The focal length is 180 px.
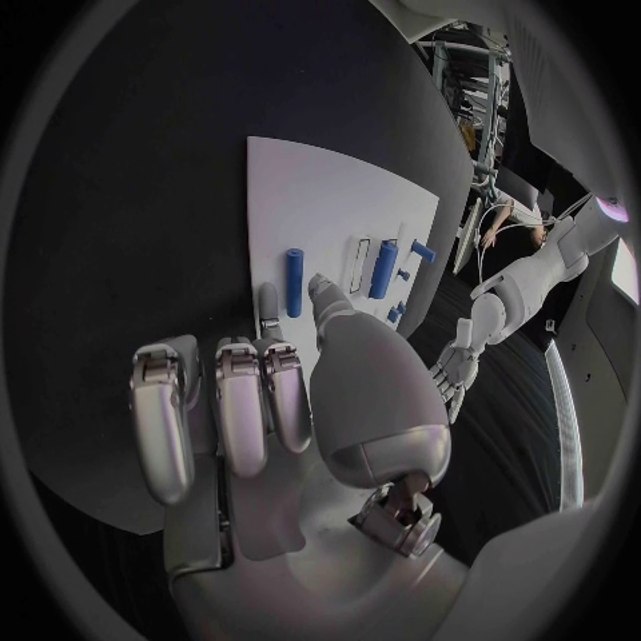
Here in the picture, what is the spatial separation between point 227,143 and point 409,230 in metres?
0.279

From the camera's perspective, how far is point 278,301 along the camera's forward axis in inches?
6.37

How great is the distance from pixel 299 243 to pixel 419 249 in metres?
0.235

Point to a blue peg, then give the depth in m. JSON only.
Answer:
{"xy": [294, 281], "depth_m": 0.146}

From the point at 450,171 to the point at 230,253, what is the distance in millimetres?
490

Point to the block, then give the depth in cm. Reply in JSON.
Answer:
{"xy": [383, 267], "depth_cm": 21.1}

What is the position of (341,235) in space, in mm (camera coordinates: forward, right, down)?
(177, 26, -70)

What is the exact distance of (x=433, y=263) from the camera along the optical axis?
0.472 metres

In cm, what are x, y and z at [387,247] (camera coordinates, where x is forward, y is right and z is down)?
(20.1, 8.8, -7.0)

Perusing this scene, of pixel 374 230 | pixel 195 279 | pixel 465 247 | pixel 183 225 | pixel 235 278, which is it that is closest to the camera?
pixel 183 225

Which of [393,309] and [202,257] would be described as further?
[393,309]

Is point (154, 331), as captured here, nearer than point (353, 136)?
Yes

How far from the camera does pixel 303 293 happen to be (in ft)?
0.588

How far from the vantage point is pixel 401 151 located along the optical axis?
0.581 ft

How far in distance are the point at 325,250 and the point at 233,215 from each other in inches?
3.65

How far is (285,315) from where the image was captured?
17.6 centimetres

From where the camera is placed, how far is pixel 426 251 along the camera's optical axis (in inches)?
10.40

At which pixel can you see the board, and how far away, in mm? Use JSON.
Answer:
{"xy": [321, 200], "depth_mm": 143}

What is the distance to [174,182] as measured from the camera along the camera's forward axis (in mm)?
74

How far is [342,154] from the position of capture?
13.4cm
